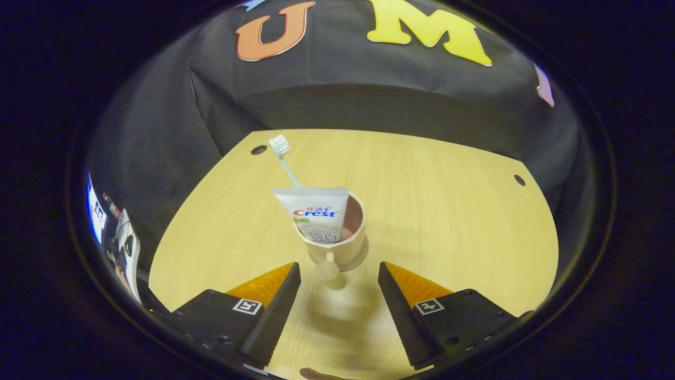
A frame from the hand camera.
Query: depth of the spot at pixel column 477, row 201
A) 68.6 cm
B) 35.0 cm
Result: B)
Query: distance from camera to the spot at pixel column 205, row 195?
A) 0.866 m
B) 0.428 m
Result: B)
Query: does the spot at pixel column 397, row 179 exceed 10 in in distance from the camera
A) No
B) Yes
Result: B)
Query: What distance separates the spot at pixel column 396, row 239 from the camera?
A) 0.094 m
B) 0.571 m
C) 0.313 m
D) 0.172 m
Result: C)
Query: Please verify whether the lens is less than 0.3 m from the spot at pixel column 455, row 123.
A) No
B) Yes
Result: A)
